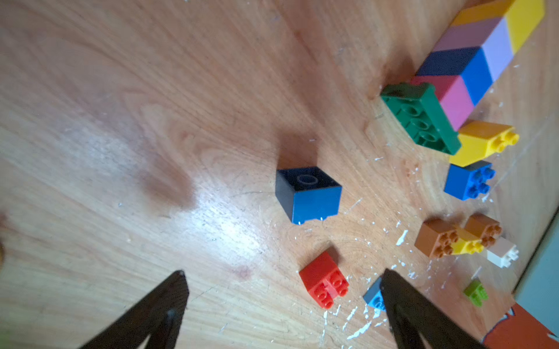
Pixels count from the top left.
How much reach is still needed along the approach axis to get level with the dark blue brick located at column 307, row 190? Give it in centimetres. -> About 2.7 cm
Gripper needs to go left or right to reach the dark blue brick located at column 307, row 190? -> Right
